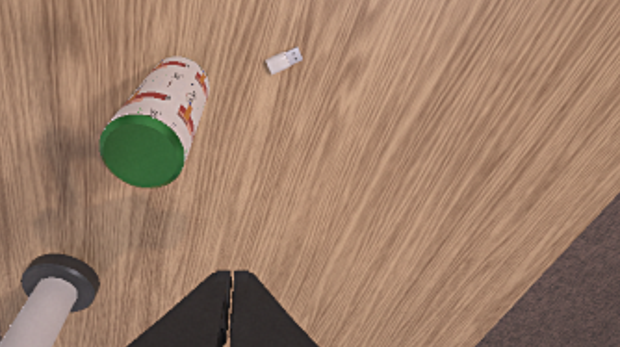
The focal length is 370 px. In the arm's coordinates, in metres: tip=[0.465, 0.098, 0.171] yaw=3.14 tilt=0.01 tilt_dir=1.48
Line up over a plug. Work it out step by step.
Plug: pixel (284, 60)
Where the gripper would land: (250, 73)
Error right in the picture: about 0.030 m
Error up in the picture: about 0.014 m
Picture right, in the arm's axes = (cos(yaw), sin(yaw)) = (cos(3.14), sin(3.14)) = (-1.000, 0.002)
Picture up, in the arm's axes = (-sin(yaw), cos(yaw)) = (-0.002, -1.000)
Move = error right * picture right + error up * picture up = 0.030 * (-1.000, 0.002) + 0.014 * (-0.002, -1.000) = (-0.030, -0.014) m
Target = tip + move = (0.465, 0.098) + (-0.030, -0.014) = (0.435, 0.084) m
Length of the move = sqrt((-0.030)^2 + (-0.014)^2) = 0.033 m
Lined up before the move (within 0.02 m)? 0.033 >= 0.02, so no
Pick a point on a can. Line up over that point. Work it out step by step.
Can: pixel (156, 125)
Where the gripper would land: (250, 73)
Error right in the picture: about -0.052 m
Error up in the picture: about 0.011 m, ignoring height (the point only appears below the landing spot because of the viewpoint)
Picture right, in the arm's axes = (cos(yaw), sin(yaw)) = (cos(3.14), sin(3.14)) = (-1.000, 0.002)
Picture up, in the arm's axes = (-sin(yaw), cos(yaw)) = (-0.002, -1.000)
Move = error right * picture right + error up * picture up = -0.052 * (-1.000, 0.002) + 0.011 * (-0.002, -1.000) = (0.052, -0.011) m
Target = tip + move = (0.465, 0.098) + (0.052, -0.011) = (0.517, 0.087) m
Length of the move = sqrt(0.052^2 + (-0.011)^2) = 0.053 m
Lined up before the move (within 0.02 m)? 0.053 >= 0.02, so no
